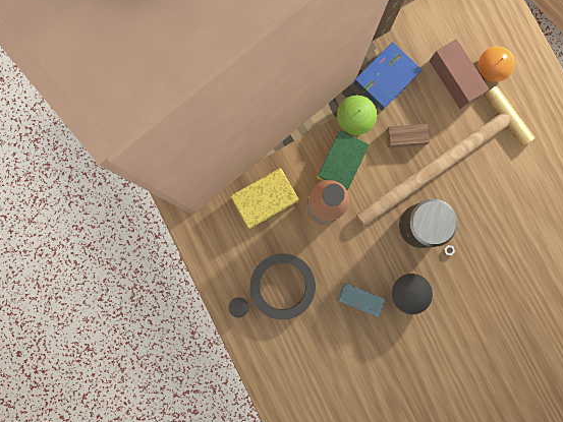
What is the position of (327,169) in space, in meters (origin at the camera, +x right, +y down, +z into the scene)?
(0.075, -0.069, 1.166)

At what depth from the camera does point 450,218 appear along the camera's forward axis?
1088mm

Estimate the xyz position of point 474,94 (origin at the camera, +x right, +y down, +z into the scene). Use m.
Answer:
(0.318, -0.192, 1.152)

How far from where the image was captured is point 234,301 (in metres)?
1.160

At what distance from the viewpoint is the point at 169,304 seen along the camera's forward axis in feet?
6.960

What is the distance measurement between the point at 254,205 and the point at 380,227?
21.7 cm

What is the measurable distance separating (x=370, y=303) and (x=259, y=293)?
0.180 metres

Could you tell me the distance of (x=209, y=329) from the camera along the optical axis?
211.6 centimetres

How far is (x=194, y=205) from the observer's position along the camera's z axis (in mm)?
1127

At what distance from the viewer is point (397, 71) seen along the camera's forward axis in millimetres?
1185

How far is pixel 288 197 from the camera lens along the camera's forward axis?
3.803 ft

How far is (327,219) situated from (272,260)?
6.14 inches

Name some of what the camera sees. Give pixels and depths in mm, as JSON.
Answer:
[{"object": "block", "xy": [458, 73], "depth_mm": 1155}, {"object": "hammer", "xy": [453, 155], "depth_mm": 1180}, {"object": "box", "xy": [360, 299], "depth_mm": 1157}]

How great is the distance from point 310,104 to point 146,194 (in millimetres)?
1160

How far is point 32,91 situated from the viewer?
2.165 metres
